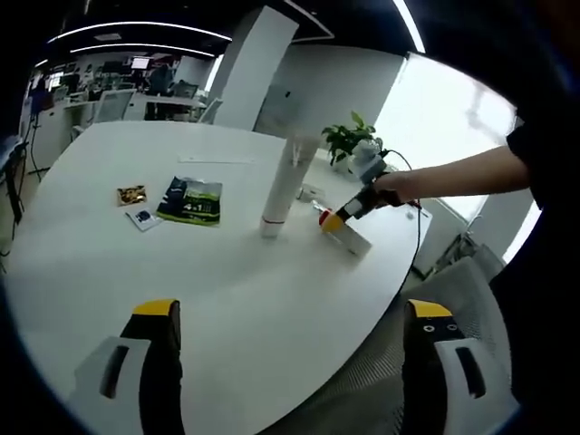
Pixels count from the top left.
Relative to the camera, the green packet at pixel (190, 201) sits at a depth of 325 millimeters.
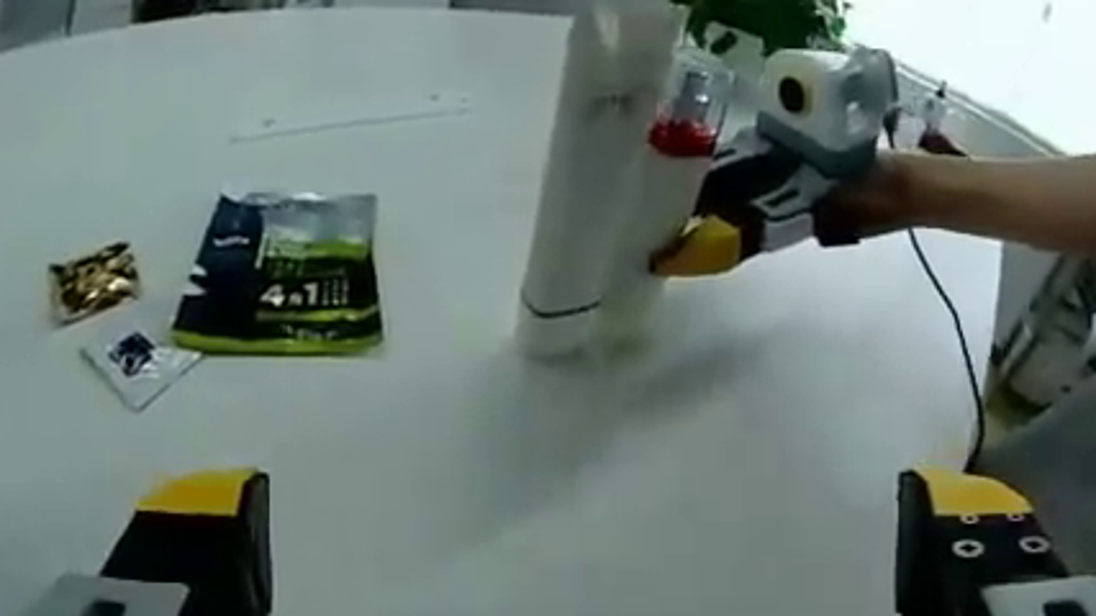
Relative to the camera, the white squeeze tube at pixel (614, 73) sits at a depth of 212 millimeters.
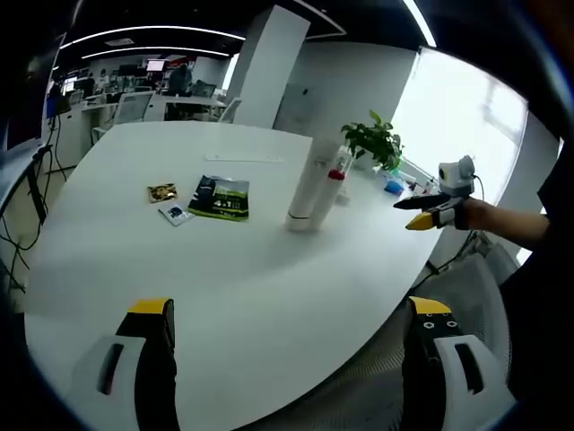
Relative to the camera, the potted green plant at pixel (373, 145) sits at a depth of 938 millimeters.
